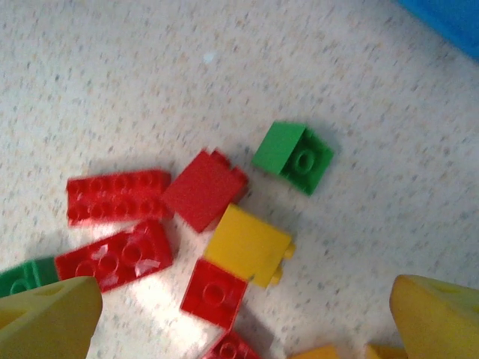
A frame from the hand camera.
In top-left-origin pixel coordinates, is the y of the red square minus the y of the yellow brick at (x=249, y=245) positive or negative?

negative

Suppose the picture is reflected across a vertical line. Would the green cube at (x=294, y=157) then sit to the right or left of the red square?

left

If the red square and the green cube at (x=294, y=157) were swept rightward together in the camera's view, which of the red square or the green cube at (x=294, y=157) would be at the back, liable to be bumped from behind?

the red square

